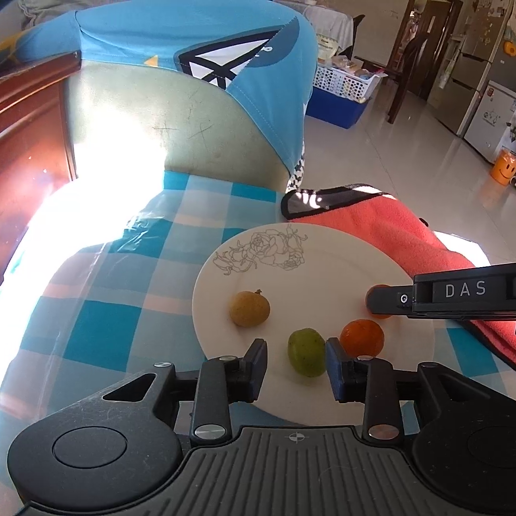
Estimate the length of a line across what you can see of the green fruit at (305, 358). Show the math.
Real size ≈ 3.4 cm
Edges: (305, 328), (306, 376)
Size in the image = √((306 − 305)² + (376 − 328)²) = 48 px
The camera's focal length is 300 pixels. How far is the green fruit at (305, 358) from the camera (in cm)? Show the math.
Depth = focal length × real size / size in the image = 300 × 3.4 / 48 = 21.2 cm
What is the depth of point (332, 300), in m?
0.263
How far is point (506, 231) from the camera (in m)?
1.327
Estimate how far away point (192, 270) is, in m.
0.257
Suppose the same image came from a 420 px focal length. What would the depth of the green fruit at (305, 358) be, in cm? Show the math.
Depth = focal length × real size / size in the image = 420 × 3.4 / 48 = 29.8 cm
